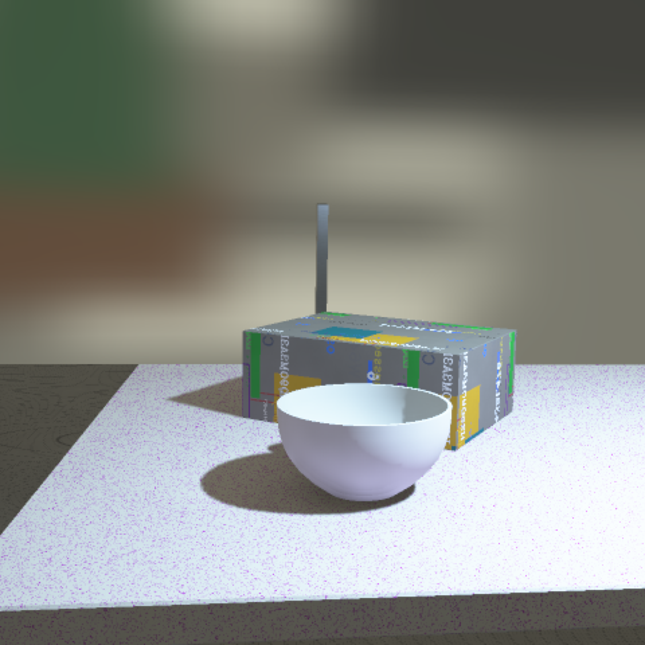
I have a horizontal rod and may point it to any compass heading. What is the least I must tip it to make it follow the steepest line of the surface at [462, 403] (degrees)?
about 90 deg
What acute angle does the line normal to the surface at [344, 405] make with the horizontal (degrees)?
about 8 deg
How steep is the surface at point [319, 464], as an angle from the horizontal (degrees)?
about 66 deg
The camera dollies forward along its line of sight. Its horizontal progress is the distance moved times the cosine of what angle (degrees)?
about 9 deg
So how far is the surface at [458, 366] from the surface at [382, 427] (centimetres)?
about 20 centimetres
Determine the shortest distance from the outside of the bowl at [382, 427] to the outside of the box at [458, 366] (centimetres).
about 7 centimetres
